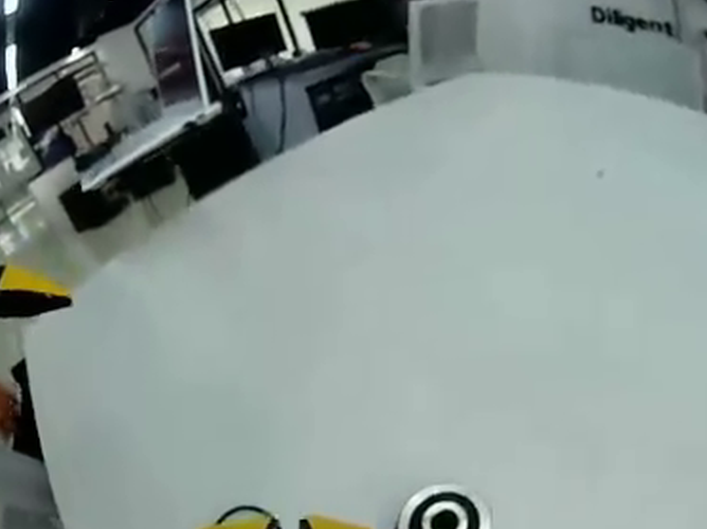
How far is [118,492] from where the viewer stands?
0.625 feet

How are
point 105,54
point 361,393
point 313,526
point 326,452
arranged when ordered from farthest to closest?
point 105,54
point 361,393
point 326,452
point 313,526

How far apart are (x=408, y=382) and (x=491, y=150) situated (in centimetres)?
38.3

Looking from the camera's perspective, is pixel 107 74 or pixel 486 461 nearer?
pixel 486 461

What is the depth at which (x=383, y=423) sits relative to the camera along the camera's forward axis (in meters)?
0.21

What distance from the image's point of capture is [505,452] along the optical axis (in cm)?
18.0

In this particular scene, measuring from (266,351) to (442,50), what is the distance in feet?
5.29

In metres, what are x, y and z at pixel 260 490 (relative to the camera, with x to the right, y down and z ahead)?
(-0.047, 0.121, 0.186)

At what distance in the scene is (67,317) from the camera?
39.3 cm

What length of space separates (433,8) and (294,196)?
1.30 metres

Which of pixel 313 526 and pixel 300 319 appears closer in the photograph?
pixel 313 526

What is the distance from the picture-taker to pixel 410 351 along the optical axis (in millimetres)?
250

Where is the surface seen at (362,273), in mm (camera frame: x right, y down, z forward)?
(8, 8, 330)

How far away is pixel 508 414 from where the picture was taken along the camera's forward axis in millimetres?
198

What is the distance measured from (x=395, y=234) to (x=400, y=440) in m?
0.21

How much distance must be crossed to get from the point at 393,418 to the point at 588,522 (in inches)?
4.88

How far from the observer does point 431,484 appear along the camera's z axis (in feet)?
0.57

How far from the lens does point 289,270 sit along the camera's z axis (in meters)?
0.36

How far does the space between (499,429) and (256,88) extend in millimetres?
2142

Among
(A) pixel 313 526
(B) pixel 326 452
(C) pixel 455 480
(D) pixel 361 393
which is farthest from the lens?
(D) pixel 361 393

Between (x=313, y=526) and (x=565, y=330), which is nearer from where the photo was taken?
(x=313, y=526)

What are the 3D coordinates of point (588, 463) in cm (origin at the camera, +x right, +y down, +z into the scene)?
(12.6, 9.4, 16.1)

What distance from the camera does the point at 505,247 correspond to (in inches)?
12.63
